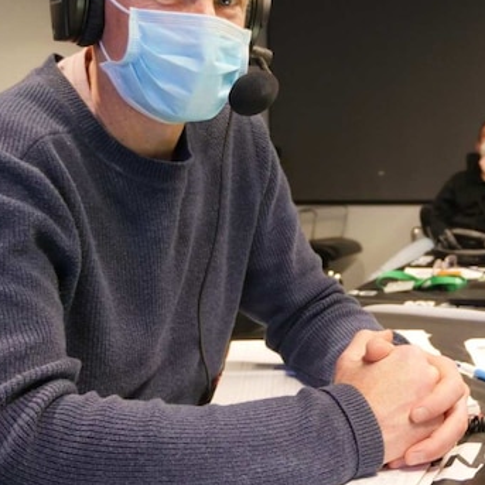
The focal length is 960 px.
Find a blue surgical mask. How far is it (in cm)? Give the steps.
Location: (177, 64)
Edge pixels: (101, 65), (246, 62)
Size in pixels = sqrt((246 - 101)**2 + (65 - 62)**2) = 145 px
Actual size ~ 14.4 cm
Depth = focal length * actual size / size in pixels = 960 * 14.4 / 145 = 95.3 cm
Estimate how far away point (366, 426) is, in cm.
74.1
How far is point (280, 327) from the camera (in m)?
1.087
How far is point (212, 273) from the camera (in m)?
1.013
